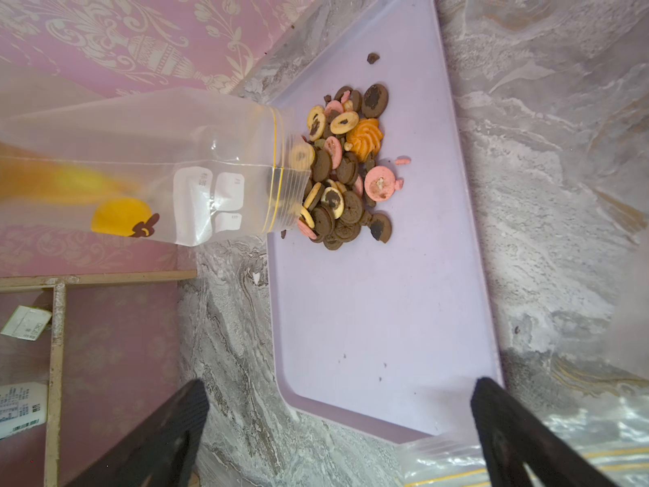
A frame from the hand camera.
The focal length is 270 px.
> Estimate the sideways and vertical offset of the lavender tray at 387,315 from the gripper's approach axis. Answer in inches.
1.9 inches right, 3.4 inches down
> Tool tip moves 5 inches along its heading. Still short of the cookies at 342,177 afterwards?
yes
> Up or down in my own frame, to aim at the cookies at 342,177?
up
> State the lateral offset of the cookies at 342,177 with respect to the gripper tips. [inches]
0.2 inches right
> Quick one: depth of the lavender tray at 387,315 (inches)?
10.1 inches
